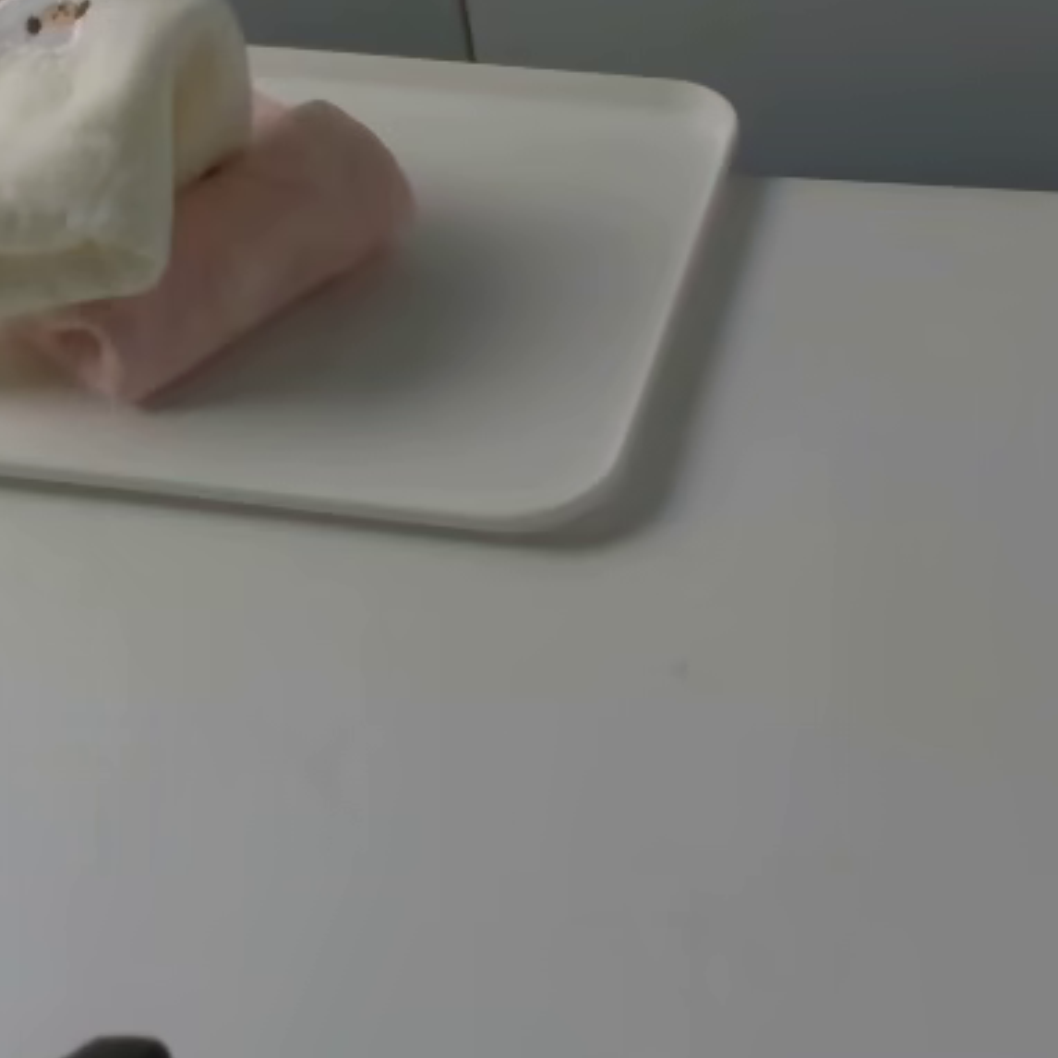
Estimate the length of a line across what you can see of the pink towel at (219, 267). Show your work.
True size: about 13.4 cm
Opposite edges: (92, 388), (368, 128)
Size in pixels = sqrt((368 - 92)^2 + (388 - 128)^2) = 379 px
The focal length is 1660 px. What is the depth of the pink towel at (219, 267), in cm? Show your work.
Depth = focal length * true size / size in pixels = 1660 * 13.4 / 379 = 58.7 cm
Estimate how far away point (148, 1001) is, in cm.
42.2
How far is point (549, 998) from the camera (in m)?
0.421
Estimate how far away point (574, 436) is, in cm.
56.2
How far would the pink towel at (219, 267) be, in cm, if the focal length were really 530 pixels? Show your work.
Depth = focal length * true size / size in pixels = 530 * 13.4 / 379 = 18.7 cm
